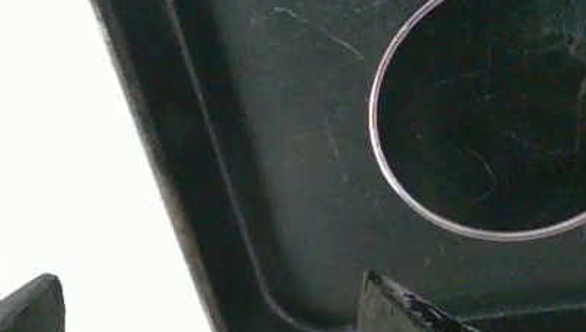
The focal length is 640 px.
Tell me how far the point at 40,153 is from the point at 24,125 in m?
0.012

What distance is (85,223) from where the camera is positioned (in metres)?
0.244

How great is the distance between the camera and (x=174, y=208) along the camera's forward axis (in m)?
0.205

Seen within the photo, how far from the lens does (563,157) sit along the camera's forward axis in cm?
20.4

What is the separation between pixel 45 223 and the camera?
0.247 m

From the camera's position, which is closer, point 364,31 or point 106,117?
point 364,31

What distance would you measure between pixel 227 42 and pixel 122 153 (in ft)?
0.192

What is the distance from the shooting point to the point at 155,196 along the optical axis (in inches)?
9.21

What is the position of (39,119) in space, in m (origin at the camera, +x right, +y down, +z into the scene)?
(-0.095, -0.018, 0.231)

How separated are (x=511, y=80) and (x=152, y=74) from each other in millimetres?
108

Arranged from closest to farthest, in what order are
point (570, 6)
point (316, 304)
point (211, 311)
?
point (570, 6) → point (211, 311) → point (316, 304)

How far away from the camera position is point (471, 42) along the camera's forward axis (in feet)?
0.647

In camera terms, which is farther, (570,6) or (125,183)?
(125,183)

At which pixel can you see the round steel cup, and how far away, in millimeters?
[524, 101], 200 millimeters

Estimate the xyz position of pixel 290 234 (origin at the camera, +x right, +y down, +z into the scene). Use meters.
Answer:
(-0.002, 0.025, 0.229)

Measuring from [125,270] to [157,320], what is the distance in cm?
2.5

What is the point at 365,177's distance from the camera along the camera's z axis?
21.7 centimetres

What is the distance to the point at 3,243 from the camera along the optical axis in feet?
0.835
